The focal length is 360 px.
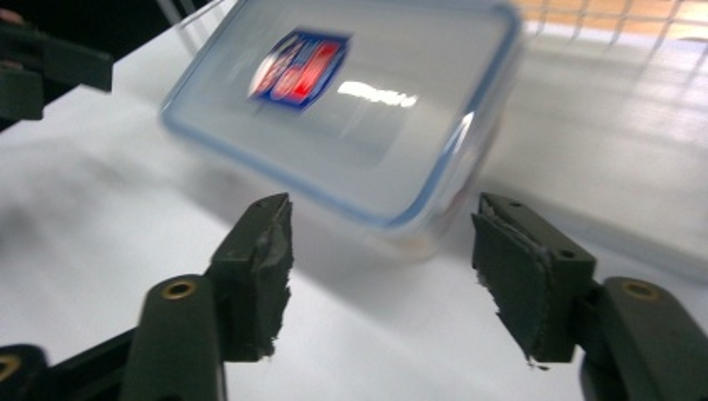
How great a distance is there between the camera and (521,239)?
0.080m

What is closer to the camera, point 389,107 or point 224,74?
point 389,107

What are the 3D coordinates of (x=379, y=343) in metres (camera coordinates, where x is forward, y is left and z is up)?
(0.180, -0.013, -0.071)

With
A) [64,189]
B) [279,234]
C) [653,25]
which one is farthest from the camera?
[64,189]

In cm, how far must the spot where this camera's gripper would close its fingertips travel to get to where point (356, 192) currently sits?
4.1

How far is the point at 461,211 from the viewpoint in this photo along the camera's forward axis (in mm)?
215

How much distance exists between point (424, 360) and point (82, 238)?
0.257 meters

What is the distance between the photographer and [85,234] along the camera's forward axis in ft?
0.878

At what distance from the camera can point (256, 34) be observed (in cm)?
21.8

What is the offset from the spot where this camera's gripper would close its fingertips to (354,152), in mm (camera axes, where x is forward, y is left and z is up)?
(47, 8, 27)

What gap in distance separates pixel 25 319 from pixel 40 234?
0.074 meters

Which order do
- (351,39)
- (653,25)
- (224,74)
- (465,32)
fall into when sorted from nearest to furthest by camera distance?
(465,32), (351,39), (224,74), (653,25)

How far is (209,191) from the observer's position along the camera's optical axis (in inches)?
10.66

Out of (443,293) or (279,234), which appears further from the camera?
(443,293)

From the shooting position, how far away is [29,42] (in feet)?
0.703

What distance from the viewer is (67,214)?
28.5 centimetres

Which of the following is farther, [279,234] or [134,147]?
[134,147]

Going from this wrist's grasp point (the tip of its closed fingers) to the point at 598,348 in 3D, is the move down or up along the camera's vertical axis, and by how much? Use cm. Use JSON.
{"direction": "down", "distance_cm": 2.0}

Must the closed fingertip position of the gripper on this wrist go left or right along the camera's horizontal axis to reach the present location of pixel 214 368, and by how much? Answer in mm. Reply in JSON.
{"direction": "left", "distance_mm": 28}

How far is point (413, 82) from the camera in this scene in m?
0.160

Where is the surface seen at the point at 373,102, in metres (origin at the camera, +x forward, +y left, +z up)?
(0.165, -0.009, 0.044)

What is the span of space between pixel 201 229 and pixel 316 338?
0.117 metres

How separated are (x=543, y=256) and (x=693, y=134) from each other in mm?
216

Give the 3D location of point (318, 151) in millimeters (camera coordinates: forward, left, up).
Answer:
(167, 16, 22)

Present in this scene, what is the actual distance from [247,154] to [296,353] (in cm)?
10.4

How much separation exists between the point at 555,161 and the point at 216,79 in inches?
8.33

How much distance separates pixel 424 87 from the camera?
15.7 cm
